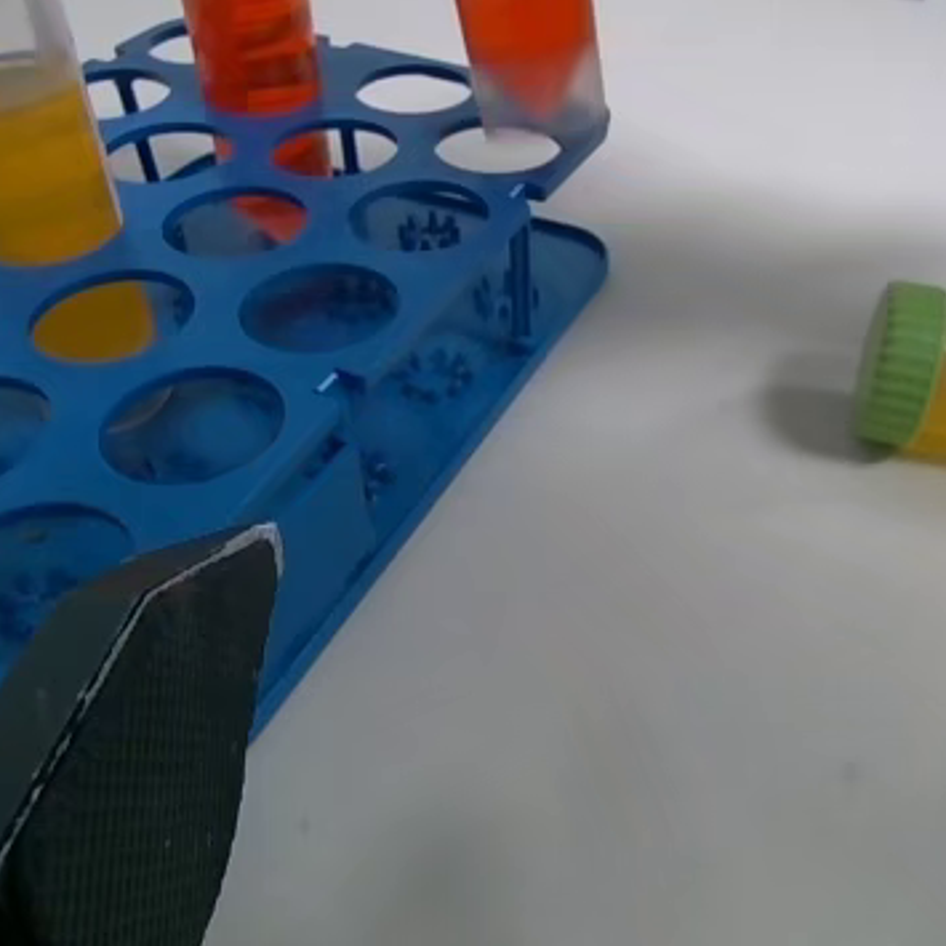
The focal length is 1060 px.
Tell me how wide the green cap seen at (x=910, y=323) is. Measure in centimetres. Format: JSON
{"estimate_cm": 1.6}

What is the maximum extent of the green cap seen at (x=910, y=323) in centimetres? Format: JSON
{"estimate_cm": 3.3}

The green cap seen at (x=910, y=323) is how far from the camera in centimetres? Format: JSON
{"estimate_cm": 21.1}

